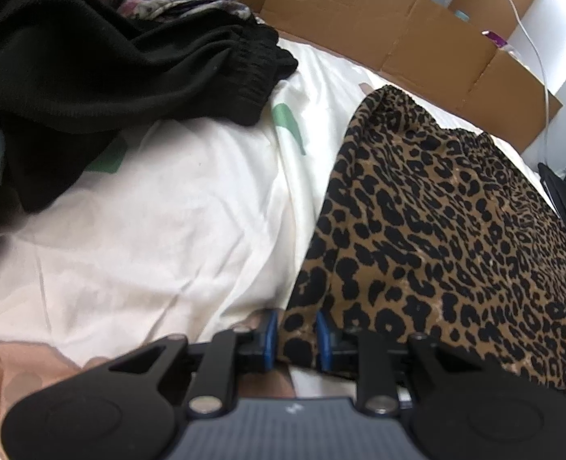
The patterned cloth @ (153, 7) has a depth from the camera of 21.5 cm.
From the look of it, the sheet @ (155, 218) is 16.0 cm from the camera.
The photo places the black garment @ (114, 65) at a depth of 14.9 cm.
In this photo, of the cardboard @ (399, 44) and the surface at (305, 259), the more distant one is the cardboard @ (399, 44).
